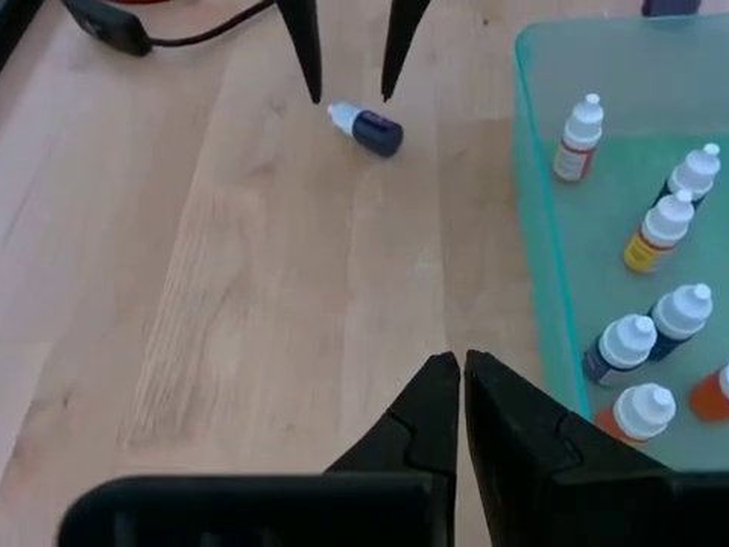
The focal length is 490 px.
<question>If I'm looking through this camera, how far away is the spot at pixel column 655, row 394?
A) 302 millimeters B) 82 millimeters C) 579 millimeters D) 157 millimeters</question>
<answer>D</answer>
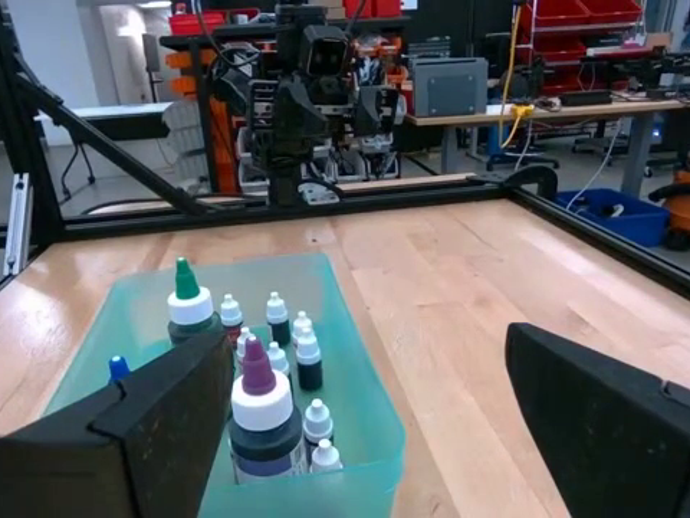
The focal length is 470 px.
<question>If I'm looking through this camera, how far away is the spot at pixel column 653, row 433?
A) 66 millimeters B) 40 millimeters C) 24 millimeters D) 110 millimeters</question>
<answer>A</answer>
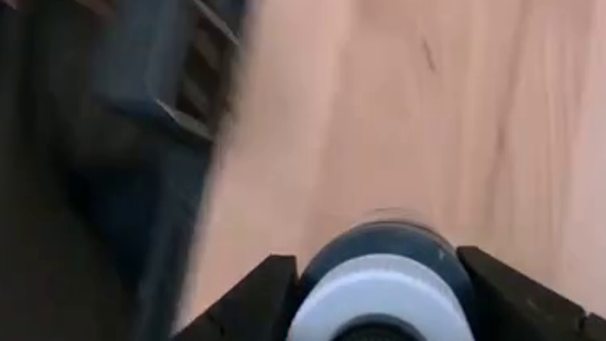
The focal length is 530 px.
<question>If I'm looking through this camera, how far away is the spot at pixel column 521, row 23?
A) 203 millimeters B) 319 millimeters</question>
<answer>A</answer>
